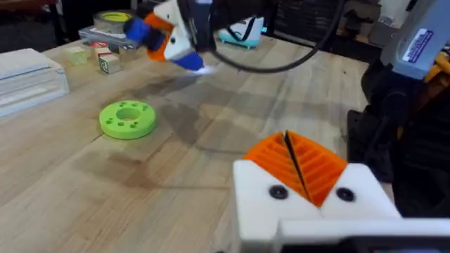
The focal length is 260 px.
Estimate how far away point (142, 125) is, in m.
0.406
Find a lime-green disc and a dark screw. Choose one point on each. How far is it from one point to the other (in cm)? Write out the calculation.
Lime-green disc: pixel (127, 118), depth ≈ 43.9 cm
Dark screw: pixel (278, 192), depth ≈ 11.4 cm
Difference in the image plane ≈ 19.4 cm
Depth difference = 43.9 − 11.4 = 32.5 cm
Distance = √(difference in the image plane² + depth difference²) = √(19.4² + 32.5²) = 37.8 cm
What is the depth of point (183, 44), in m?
0.401
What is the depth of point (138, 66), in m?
0.607
